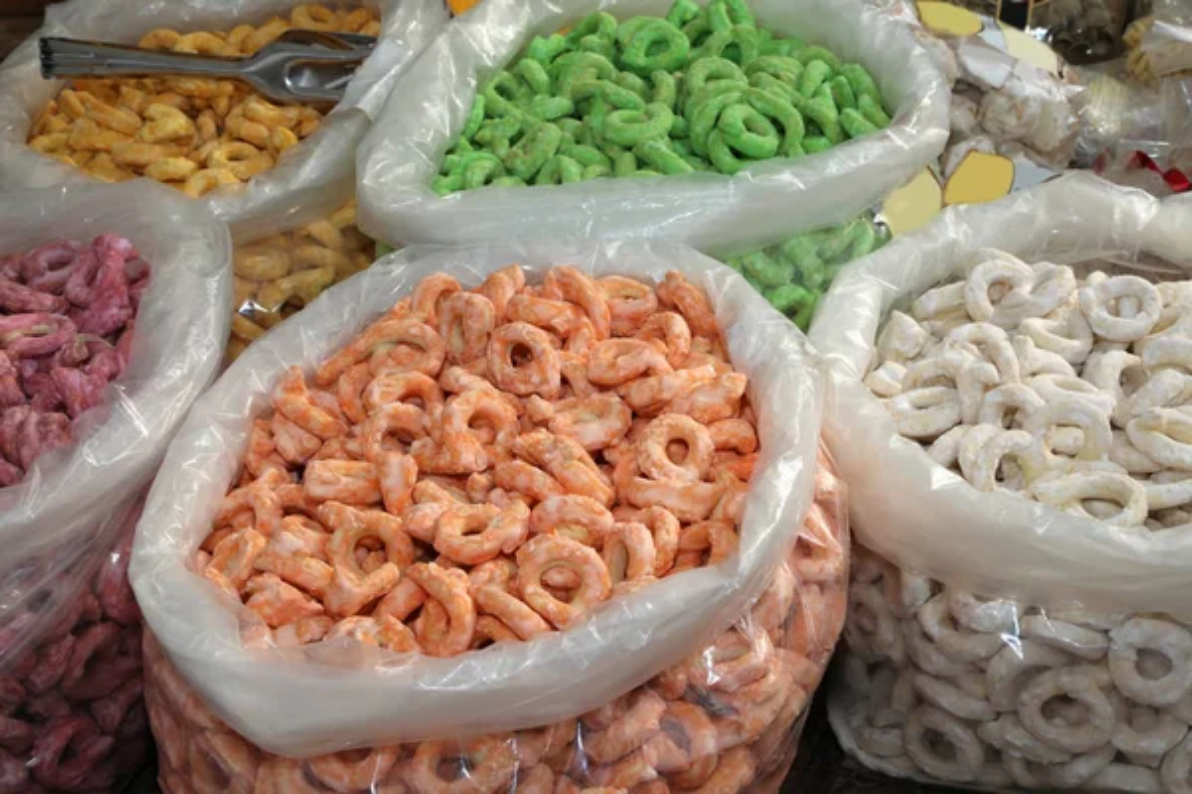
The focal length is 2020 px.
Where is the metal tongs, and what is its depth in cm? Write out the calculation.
Position in the image: (263, 70)
Edge pixels: (44, 58), (354, 66)
Apparent size = √((354 - 44)² + (66 - 58)²) = 310 px
Actual size ≈ 22.7 cm
Distance = focal length × actual size / apparent size = 2020 × 22.7 / 310 = 147.9 cm
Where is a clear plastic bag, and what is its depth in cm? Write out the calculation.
Position in the image: (501, 671)
Edge pixels: (155, 630), (817, 421)
Apparent size = √((817 - 155)² + (630 - 421)²) = 694 px
Actual size ≈ 36.3 cm
Distance = focal length × actual size / apparent size = 2020 × 36.3 / 694 = 105.7 cm
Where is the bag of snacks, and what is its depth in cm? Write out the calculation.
Position in the image: (483, 487)
Edge pixels: (149, 618), (817, 374)
Apparent size = √((817 - 149)² + (618 - 374)²) = 711 px
Actual size ≈ 39.7 cm
Distance = focal length × actual size / apparent size = 2020 × 39.7 / 711 = 112.8 cm
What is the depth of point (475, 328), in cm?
121.7
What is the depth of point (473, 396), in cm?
116.4
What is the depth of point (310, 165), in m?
1.388
